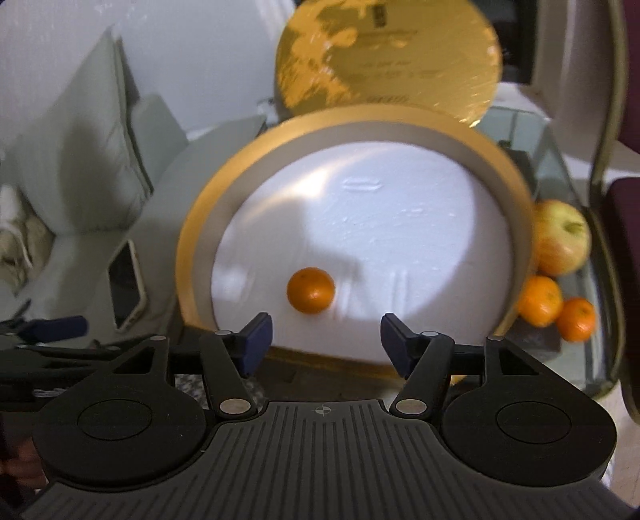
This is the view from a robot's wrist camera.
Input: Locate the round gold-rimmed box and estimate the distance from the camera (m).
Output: (196, 224), 0.35 meters
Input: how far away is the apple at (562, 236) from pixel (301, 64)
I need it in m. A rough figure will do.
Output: 0.46 meters
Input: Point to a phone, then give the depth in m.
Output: (127, 284), 0.42 meters
